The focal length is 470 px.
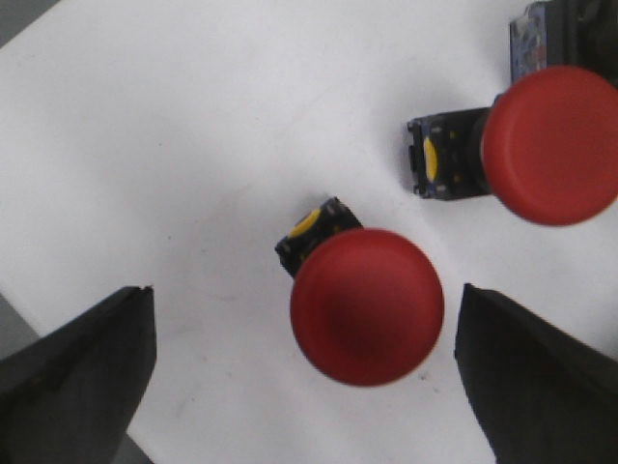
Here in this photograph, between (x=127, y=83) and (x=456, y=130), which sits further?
(x=127, y=83)

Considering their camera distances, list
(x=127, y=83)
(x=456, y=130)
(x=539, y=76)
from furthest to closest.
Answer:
(x=127, y=83), (x=456, y=130), (x=539, y=76)

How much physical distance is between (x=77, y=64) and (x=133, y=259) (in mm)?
76

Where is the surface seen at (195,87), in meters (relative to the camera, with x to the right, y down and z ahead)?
(-0.044, -0.047, 0.182)

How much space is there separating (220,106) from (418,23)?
0.084 metres

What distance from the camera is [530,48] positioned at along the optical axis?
17.7 centimetres

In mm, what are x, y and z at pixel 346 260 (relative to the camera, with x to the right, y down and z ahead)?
(9, 12, 116)

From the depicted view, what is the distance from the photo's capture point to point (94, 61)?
7.00 inches

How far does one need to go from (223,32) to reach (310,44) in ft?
0.109

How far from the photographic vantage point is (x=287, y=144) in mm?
186

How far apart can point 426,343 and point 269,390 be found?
96 millimetres

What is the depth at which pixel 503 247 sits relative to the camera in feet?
0.647

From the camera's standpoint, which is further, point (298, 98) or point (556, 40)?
point (298, 98)

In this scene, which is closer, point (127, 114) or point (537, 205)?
point (537, 205)

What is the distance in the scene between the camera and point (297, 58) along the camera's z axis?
0.184 m

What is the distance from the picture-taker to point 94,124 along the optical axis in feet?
0.589

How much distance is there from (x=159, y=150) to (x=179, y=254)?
4.1 cm

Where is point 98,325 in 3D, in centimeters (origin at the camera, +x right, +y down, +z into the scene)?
(-3.7, 2.0, 8.4)

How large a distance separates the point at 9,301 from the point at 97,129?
7.3 cm

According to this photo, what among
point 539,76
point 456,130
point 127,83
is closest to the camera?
point 539,76

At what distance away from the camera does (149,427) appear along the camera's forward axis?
0.190 m

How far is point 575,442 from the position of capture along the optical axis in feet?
0.228

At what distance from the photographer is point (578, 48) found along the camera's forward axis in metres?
0.153
